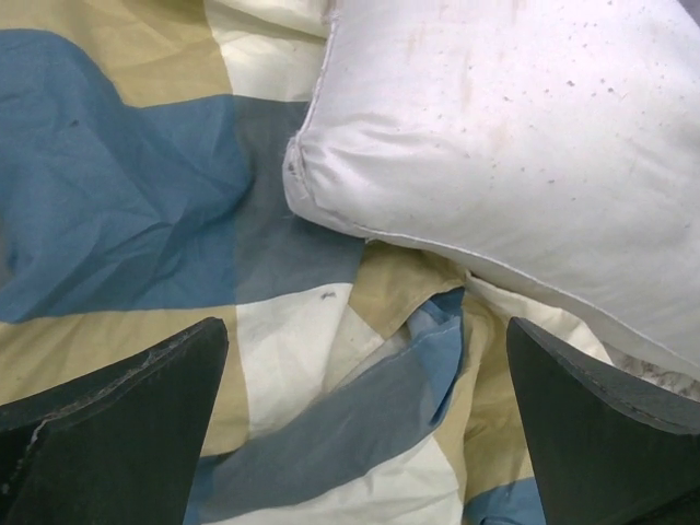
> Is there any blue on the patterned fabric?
Yes, the patterned fabric has blue patches on it.
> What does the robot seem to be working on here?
It seems to be handling bedding, perhaps putting a pillow into its cover or tidying it.
> How far from the camera would you say the spot at pixel (44, 281) is? I need it in cm.
24.8
> Report the depth value at the spot located at (566, 164). I need it in cm.
27.3
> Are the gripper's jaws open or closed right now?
They are open.
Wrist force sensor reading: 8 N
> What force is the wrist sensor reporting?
8 N
